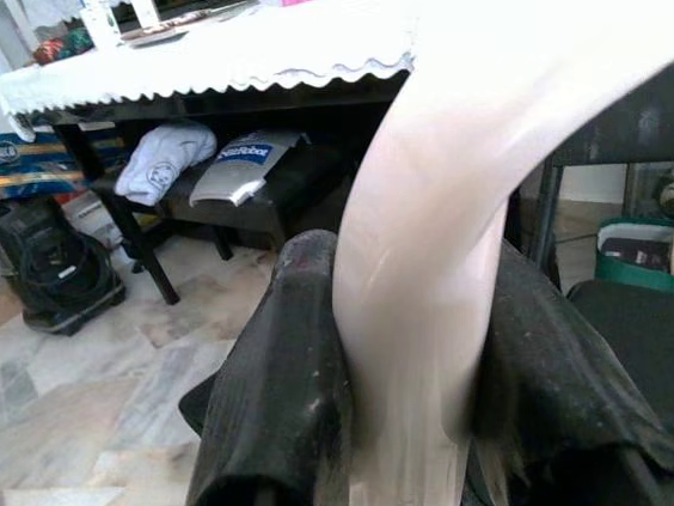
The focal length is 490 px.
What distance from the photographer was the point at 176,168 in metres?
1.055

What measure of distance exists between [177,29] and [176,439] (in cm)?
82.5

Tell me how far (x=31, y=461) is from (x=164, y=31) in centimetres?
96.1

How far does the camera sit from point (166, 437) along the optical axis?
1037 mm

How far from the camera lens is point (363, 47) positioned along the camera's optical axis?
2.398 feet

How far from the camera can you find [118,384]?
3.994 feet

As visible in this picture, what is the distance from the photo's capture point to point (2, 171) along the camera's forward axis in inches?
55.26

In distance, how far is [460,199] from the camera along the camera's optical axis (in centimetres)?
6.6

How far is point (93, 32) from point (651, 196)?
125.3cm

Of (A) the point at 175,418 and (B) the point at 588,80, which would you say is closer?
(B) the point at 588,80

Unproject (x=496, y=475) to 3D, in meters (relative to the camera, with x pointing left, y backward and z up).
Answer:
(-0.023, -0.069, -0.032)

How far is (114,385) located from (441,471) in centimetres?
131.5

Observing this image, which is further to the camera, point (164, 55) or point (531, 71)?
point (164, 55)

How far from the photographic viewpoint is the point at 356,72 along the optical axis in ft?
2.446

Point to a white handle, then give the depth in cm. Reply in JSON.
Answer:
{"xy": [420, 337], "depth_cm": 6.0}

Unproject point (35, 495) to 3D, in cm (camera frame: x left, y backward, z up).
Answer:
(62.0, -99.5, -49.9)

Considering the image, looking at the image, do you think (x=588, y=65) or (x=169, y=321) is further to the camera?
(x=169, y=321)

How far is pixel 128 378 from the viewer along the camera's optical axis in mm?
1226
